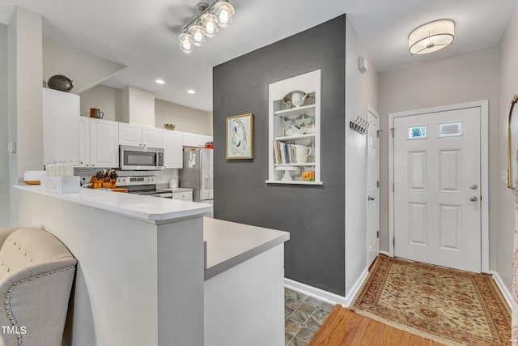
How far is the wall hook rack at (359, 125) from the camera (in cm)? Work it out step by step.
Endpoints: (349, 121), (367, 130)
True size ≈ 20.7 cm
Size in pixels = √((367 − 349)² + (130 − 121)²) = 20 px
Focal length ≈ 230 px
Distance from the camera = focal length × true size / size in pixels = 230 × 20.7 / 20 = 238.1 cm
